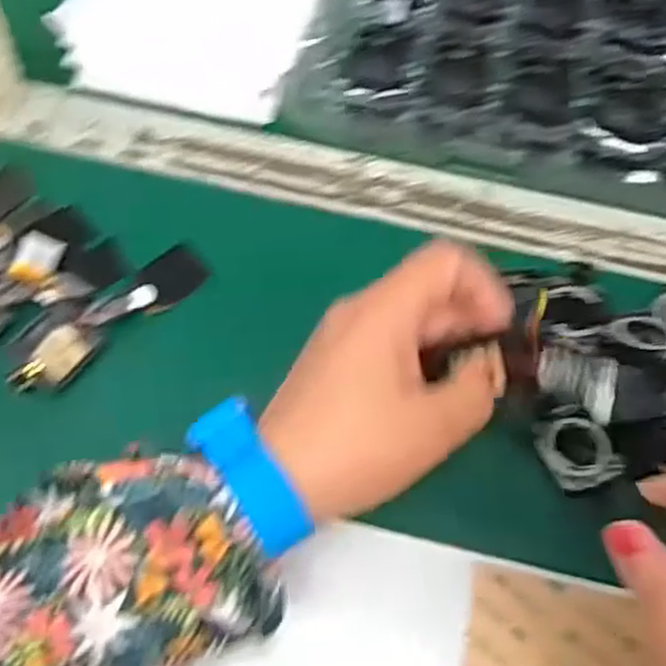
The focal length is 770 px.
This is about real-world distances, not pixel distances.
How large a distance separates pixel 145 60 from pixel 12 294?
0.629ft

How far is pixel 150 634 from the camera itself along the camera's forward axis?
0.257m

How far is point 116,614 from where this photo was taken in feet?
0.824

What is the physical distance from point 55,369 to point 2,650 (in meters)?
0.156

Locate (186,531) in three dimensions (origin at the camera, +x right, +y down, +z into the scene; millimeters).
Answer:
(-49, 66, 252)

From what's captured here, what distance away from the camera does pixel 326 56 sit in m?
0.454

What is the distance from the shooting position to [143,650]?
0.839 ft

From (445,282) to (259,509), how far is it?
0.351ft

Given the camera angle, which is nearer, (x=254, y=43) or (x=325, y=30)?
(x=325, y=30)

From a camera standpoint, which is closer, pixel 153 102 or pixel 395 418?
pixel 395 418

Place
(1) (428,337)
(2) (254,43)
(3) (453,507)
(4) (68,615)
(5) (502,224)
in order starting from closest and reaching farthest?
(4) (68,615) → (1) (428,337) → (3) (453,507) → (5) (502,224) → (2) (254,43)

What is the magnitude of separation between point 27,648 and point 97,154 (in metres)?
0.285

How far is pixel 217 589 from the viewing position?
0.255 m

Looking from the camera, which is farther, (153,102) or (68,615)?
(153,102)

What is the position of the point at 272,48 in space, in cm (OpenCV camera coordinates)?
(-4.0, -18.2, 50.1)

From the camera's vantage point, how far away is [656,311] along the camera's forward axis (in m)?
0.407

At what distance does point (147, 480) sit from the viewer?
0.824 feet

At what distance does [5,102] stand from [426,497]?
0.329 metres

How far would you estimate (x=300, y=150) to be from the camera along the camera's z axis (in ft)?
1.475

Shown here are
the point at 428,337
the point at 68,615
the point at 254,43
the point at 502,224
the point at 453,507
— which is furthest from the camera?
the point at 254,43

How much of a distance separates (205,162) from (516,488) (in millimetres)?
244

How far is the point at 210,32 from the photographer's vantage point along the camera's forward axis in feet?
1.668

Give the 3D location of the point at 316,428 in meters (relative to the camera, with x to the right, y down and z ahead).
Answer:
(-0.006, 0.033, 0.262)
